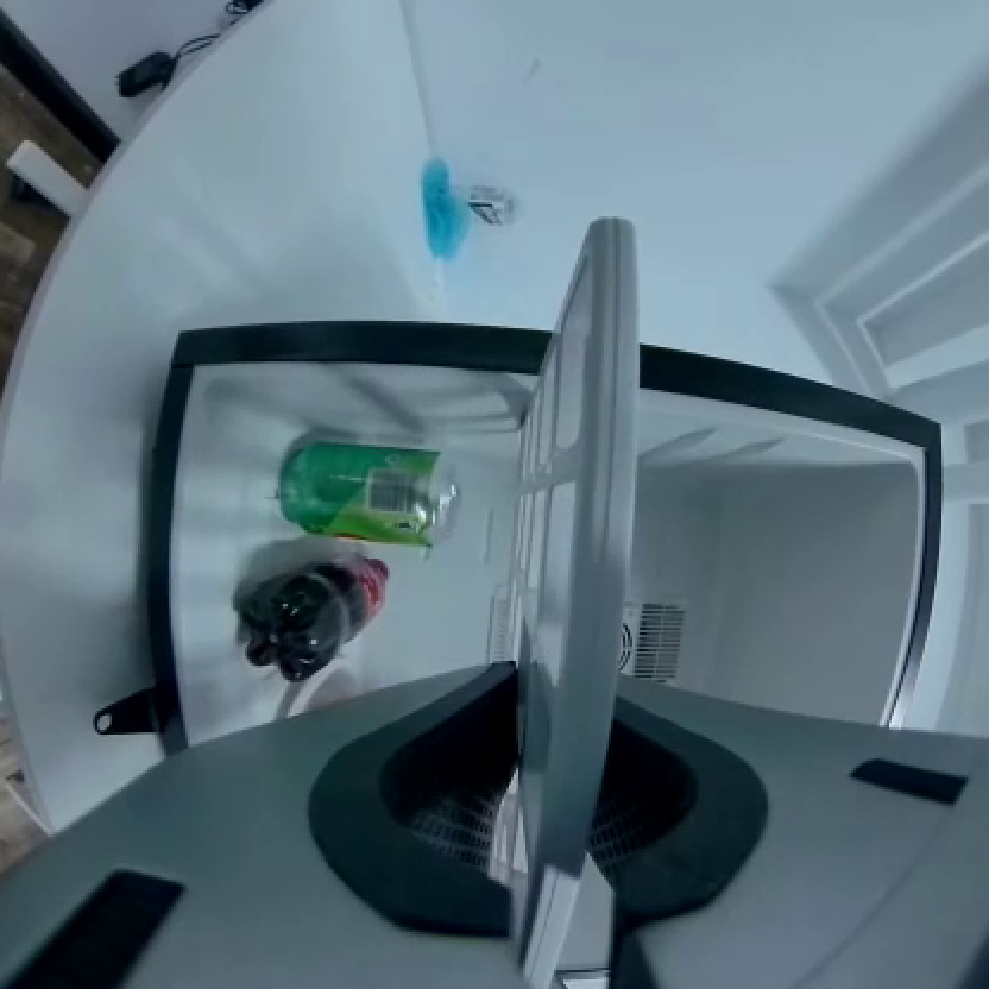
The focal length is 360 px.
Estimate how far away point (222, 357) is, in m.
0.141
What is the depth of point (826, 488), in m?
0.217
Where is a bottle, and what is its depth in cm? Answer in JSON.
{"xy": [303, 607], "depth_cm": 17.7}
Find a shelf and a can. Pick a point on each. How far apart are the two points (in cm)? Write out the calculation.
Shelf: pixel (586, 540), depth ~ 6.1 cm
Can: pixel (362, 488), depth ~ 20.7 cm
Gap in the image plane ~ 11.0 cm
Depth gap = 20.7 - 6.1 = 14.6 cm
Distance = sqrt(gap in the image plane**2 + depth gap**2) = sqrt(11.0**2 + 14.6**2) = 18.3 cm
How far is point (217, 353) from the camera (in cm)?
14.1
